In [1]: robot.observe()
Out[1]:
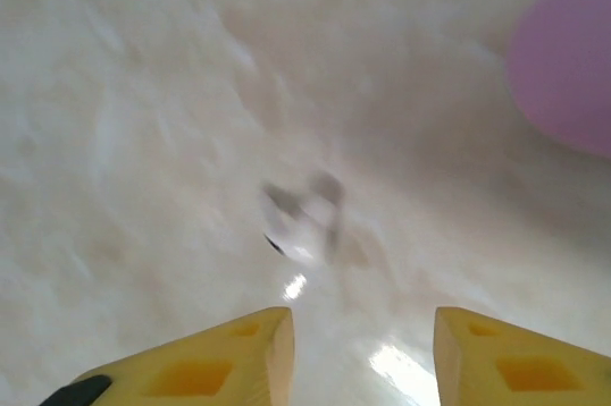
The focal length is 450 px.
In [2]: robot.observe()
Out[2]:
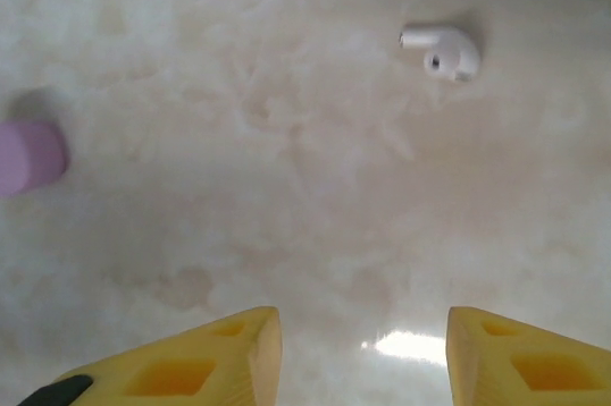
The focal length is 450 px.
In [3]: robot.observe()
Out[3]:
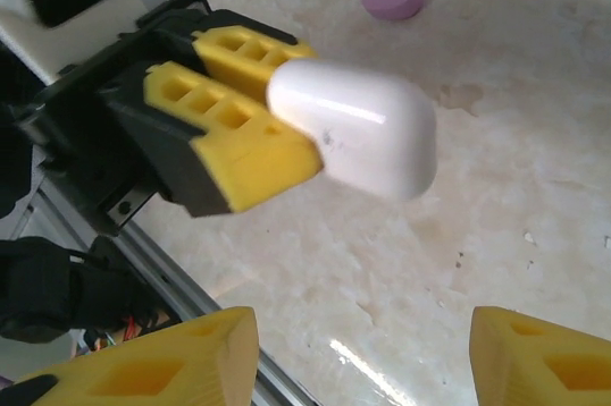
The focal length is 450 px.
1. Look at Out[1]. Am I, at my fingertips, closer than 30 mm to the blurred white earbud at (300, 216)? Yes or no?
No.
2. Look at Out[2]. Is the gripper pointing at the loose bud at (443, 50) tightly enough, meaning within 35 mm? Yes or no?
No.
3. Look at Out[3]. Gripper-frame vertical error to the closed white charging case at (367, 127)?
It's 25 mm up.
